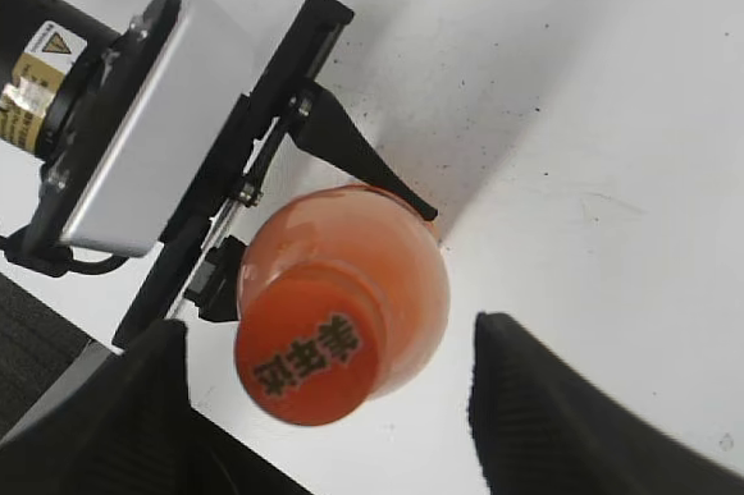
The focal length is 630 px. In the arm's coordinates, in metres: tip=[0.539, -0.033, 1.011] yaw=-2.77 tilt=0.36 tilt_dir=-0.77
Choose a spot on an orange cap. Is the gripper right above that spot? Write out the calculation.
Orange cap: pixel (310, 334)
Going straight down, the gripper lands at: (331, 365)
Gap right in the image ≈ -0.004 m
Gap up in the image ≈ 0.007 m
Image right, in the arm's axes = (cos(yaw), sin(yaw)) = (cos(-2.77), sin(-2.77)) = (-0.932, -0.363)
Image up, in the arm's axes = (-sin(yaw), cos(yaw)) = (0.363, -0.932)
Move = gap right × image right + gap up × image up = -0.004 × (-0.932, -0.363) + 0.007 × (0.363, -0.932) = (0.006, -0.005) m
Goal = tip + move = (0.539, -0.033) + (0.006, -0.005) = (0.545, -0.038) m
Length of the move = √(0.006² + (-0.005)²) = 0.008 m
Lined up (within 0.02 m)? 0.008 < 0.02, so yes
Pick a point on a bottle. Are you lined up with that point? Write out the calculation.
Bottle: pixel (343, 279)
Going straight down, the gripper lands at: (331, 365)
Gap right in the image ≈ 0.002 m
Gap up in the image ≈ 0.015 m
Image right, in the arm's axes = (cos(yaw), sin(yaw)) = (cos(-2.77), sin(-2.77)) = (-0.932, -0.363)
Image up, in the arm's axes = (-sin(yaw), cos(yaw)) = (0.363, -0.932)
Move = gap right × image right + gap up × image up = 0.002 × (-0.932, -0.363) + 0.015 × (0.363, -0.932) = (0.004, -0.015) m
Goal = tip + move = (0.539, -0.033) + (0.004, -0.015) = (0.543, -0.048) m
Length of the move = √(0.004² + (-0.015)²) = 0.016 m
Lined up (within 0.02 m)? 0.016 < 0.02, so yes
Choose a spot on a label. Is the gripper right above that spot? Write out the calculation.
Label: pixel (54, 49)
Going straight down, the gripper lands at: (331, 365)
Gap right in the image ≈ -0.105 m
Gap up in the image ≈ 0.077 m
Image right, in the arm's axes = (cos(yaw), sin(yaw)) = (cos(-2.77), sin(-2.77)) = (-0.932, -0.363)
Image up, in the arm's axes = (-sin(yaw), cos(yaw)) = (0.363, -0.932)
Move = gap right × image right + gap up × image up = -0.105 × (-0.932, -0.363) + 0.077 × (0.363, -0.932) = (0.126, -0.034) m
Goal = tip + move = (0.539, -0.033) + (0.126, -0.034) = (0.665, -0.067) m
Length of the move = √(0.126² + (-0.034)²) = 0.131 m
Lined up (within 0.02 m)? 0.131 ≥ 0.02, so no
